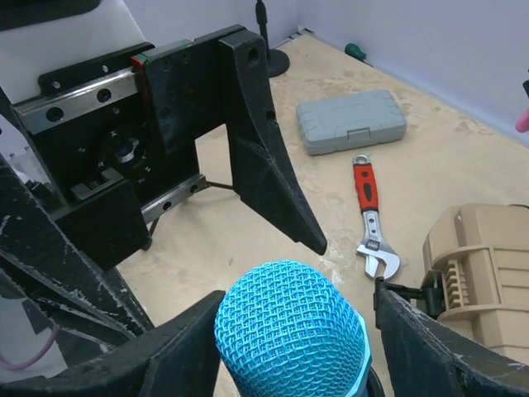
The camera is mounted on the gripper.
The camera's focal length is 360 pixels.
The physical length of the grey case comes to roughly 19 cm.
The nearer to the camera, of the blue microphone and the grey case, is the blue microphone.
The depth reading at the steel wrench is 52 cm.
